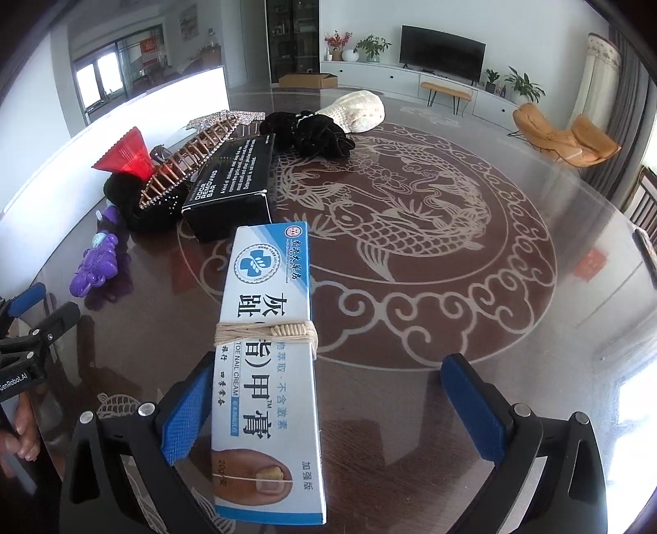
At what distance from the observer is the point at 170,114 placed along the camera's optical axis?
26.9 centimetres

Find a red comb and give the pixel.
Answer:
(123, 158)

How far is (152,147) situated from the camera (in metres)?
0.275

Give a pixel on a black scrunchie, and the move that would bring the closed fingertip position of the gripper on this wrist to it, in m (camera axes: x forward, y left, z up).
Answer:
(312,134), offset (0.076, 0.019, 0.174)

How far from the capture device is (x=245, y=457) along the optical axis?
67mm

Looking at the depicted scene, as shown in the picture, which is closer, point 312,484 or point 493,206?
point 312,484

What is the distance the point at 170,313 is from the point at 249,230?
0.073 m

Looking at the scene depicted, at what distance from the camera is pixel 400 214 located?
0.596 ft

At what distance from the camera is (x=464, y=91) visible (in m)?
1.749

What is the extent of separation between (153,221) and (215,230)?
6.6 centimetres

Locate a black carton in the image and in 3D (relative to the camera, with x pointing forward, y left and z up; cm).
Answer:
(232,185), at (14.6, 6.4, 6.2)

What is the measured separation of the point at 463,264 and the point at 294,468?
0.152 meters

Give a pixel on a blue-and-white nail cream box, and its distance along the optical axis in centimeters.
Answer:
[269,362], 8.9 centimeters

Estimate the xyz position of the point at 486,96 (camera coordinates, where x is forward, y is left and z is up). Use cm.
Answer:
(165.9, -155.1, 186.0)

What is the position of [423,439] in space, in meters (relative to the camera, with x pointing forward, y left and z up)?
(0.094, -0.042, -0.072)

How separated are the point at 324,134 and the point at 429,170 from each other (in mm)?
111

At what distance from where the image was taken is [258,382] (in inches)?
3.33

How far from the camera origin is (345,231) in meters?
0.170

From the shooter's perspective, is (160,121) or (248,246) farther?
(160,121)

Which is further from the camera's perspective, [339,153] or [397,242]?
[339,153]

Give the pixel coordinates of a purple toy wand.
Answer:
[97, 269]

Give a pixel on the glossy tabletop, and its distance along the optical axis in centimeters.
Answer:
(513,329), 12.4 centimeters

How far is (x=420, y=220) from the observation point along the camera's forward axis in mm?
178
